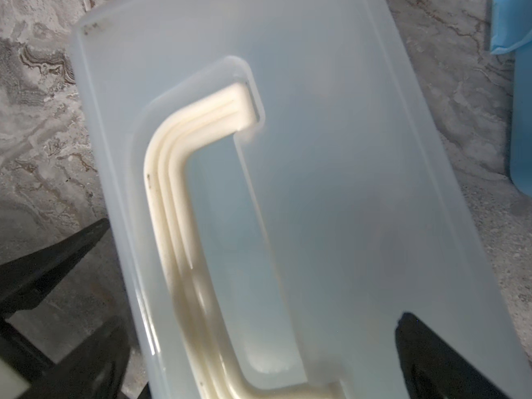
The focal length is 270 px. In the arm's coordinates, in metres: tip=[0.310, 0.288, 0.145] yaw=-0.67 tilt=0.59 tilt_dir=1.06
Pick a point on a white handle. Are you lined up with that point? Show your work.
White handle: pixel (220, 115)
Spot straight below the gripper: (284, 263)
Error right in the image ≈ -0.022 m
Error up in the image ≈ 0.078 m
Image right, in the arm's axes = (cos(yaw), sin(yaw)) = (cos(-0.67), sin(-0.67)) = (0.784, -0.621)
Image up, in the arm's axes = (-sin(yaw), cos(yaw)) = (0.621, 0.784)
Move = error right × image right + error up × image up = -0.022 × (0.784, -0.621) + 0.078 × (0.621, 0.784) = (0.031, 0.075) m
New position = tip + move = (0.310, 0.288) + (0.031, 0.075) = (0.341, 0.363) m
Distance to move = √(0.031² + 0.075²) = 0.081 m
Lined up (within 0.02 m)? 0.081 ≥ 0.02, so no
